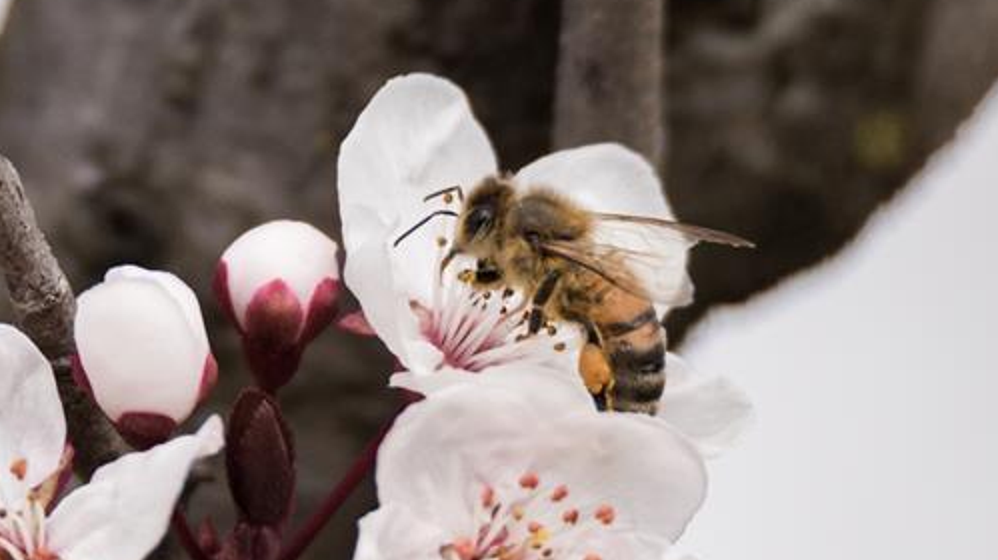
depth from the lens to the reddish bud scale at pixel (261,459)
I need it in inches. I'd say 4.8 inches.
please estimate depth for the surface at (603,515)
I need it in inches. I'd say 4.9 inches.
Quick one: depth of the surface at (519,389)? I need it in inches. Roughly 4.7 inches from the viewpoint.
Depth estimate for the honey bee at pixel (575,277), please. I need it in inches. Approximately 5.3 inches.
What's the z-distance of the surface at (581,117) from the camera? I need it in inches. It's roughly 6.0 inches from the lens.
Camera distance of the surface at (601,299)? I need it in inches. Somewhere near 5.2 inches.
